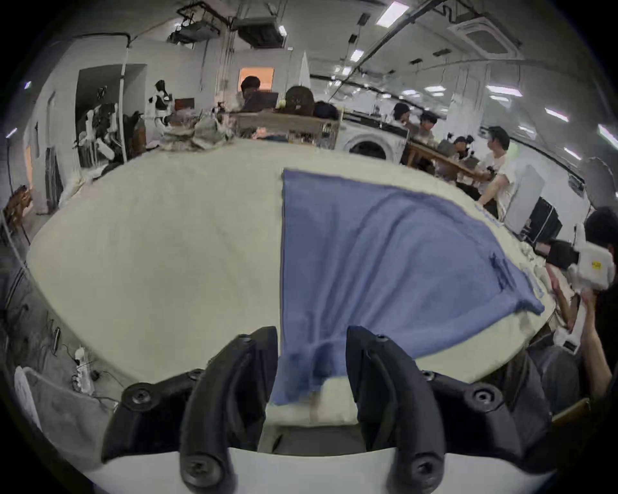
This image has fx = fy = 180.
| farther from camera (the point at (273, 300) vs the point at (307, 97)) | the point at (307, 97) |
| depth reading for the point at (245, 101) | 1047 millimeters |
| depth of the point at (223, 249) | 210 millimeters |
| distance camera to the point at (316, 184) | 395 millimeters |
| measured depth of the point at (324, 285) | 197 millimeters |
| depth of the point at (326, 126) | 1262 millimeters |
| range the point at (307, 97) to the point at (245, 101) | 479 millimeters |
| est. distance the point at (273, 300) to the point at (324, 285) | 58 millimeters |
